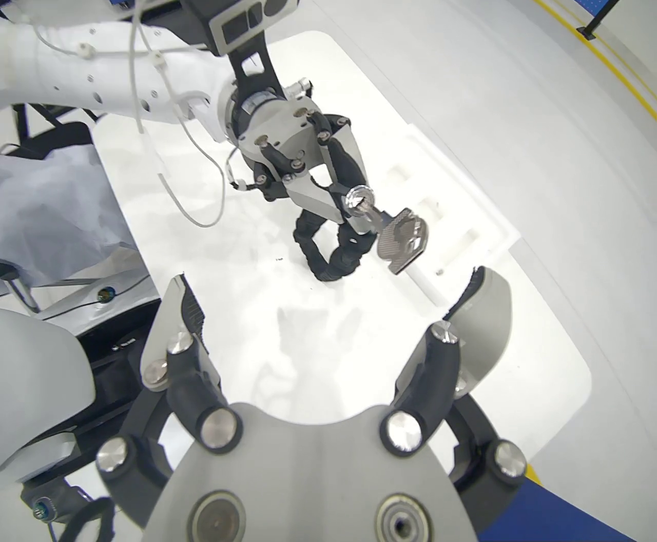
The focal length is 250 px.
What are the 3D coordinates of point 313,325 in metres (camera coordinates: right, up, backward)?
(-0.011, -0.107, -0.421)

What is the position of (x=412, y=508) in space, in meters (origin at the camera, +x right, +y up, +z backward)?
(0.019, -0.050, -0.046)

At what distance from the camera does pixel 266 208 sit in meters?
0.470

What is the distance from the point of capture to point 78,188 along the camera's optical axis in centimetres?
44.7

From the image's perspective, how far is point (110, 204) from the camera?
47.0cm

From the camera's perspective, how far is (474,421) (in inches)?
2.95

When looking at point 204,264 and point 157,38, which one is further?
point 204,264

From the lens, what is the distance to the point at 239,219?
46.2cm

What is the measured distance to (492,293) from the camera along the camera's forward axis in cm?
8.3

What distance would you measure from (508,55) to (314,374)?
2.254 metres

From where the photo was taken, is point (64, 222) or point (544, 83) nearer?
point (64, 222)

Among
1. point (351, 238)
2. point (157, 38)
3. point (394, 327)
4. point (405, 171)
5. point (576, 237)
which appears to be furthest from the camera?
point (576, 237)

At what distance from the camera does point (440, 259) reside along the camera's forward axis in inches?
16.86

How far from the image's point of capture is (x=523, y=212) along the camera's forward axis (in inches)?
46.08

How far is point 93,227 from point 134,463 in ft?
1.941

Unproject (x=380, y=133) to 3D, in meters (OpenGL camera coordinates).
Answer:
(0.130, 0.279, -0.514)

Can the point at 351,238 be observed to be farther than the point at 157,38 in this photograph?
No

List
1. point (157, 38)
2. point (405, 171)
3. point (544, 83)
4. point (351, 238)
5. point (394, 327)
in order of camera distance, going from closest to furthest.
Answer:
point (351, 238)
point (157, 38)
point (394, 327)
point (405, 171)
point (544, 83)

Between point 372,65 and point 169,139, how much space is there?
137.0 centimetres

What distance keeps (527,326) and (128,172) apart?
32.85 inches

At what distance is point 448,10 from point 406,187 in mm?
2059

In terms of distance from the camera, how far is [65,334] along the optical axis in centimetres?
38.2

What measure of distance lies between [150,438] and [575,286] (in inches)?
64.98
